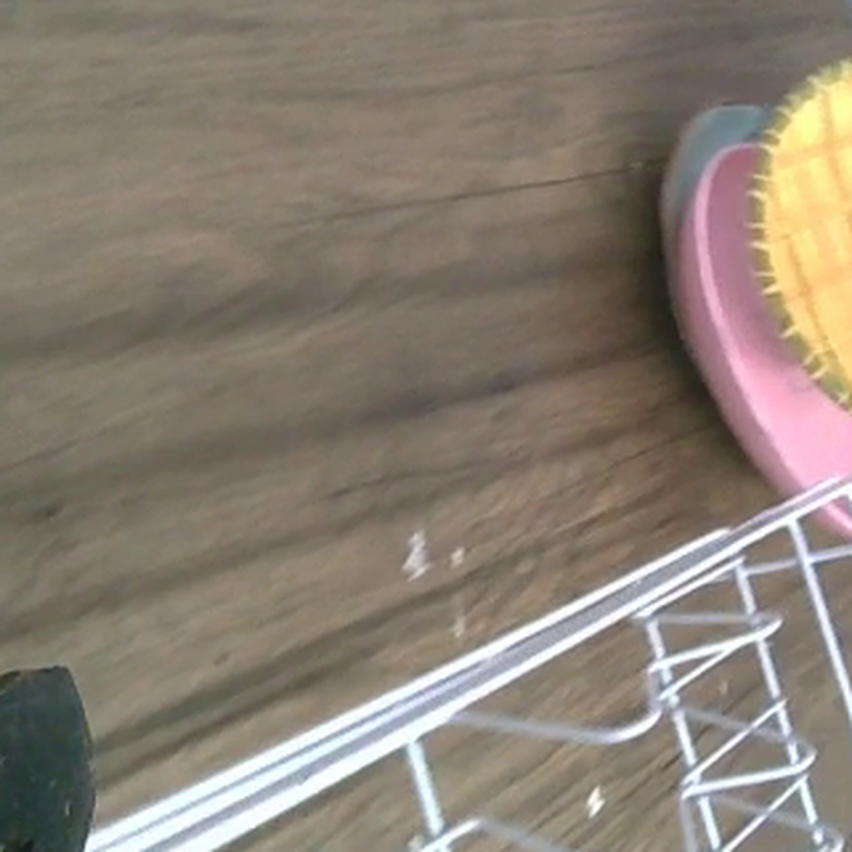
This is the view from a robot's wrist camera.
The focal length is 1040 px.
which way from the gripper is the pink plate at pixel (797,433) in the image, left or right?
A. right
B. left
Answer: A
Would a 80 centimetres advance of the gripper leave its fingertips short of the spot where they're even with the pink plate at pixel (797,433)?
A. Yes
B. No
Answer: B
